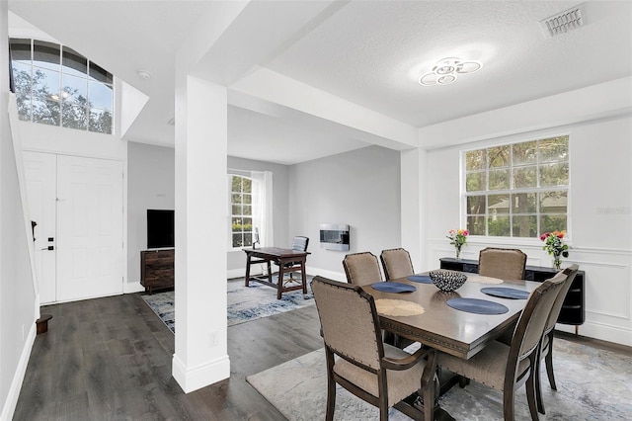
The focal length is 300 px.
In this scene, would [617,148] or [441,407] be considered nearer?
[441,407]

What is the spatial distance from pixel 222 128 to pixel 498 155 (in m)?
3.78

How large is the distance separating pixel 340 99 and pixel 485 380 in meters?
2.97

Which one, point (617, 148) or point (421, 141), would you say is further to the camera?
point (421, 141)

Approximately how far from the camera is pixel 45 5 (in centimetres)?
200

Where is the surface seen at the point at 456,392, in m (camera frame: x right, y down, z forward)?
(1.07, 1.39, 2.26)

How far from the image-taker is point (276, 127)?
4.53 m

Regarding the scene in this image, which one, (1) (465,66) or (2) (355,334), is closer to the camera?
(2) (355,334)

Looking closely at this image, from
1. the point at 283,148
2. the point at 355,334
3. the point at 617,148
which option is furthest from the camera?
the point at 283,148

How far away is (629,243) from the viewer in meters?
3.12

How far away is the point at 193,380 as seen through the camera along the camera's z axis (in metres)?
2.29

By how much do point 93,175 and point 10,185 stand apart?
285 cm

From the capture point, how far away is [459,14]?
2041mm

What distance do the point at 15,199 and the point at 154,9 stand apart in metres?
2.05

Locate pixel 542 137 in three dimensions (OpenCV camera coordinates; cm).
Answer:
(288, -92, 376)

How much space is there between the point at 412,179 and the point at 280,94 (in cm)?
270

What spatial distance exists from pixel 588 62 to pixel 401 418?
3.40m

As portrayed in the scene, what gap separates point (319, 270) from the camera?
669 centimetres

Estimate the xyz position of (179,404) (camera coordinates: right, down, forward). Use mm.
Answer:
(-984, 1396, 2131)

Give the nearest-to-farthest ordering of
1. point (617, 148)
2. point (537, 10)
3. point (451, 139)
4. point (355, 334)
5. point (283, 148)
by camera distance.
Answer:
point (355, 334) < point (537, 10) < point (617, 148) < point (451, 139) < point (283, 148)

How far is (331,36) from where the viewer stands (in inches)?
90.2

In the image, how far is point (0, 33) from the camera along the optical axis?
205 cm

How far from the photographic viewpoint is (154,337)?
10.9ft
